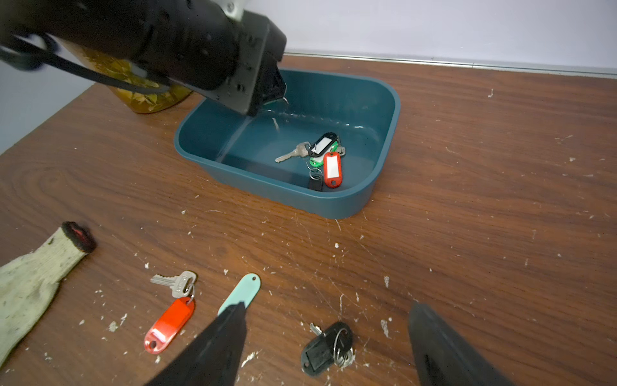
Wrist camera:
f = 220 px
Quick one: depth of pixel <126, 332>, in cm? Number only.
22.2
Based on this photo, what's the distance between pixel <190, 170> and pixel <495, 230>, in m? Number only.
0.402
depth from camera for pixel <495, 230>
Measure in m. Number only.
0.222
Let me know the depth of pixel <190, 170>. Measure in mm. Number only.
337
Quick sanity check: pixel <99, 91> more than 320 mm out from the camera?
Yes.
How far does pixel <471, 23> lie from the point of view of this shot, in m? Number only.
0.336
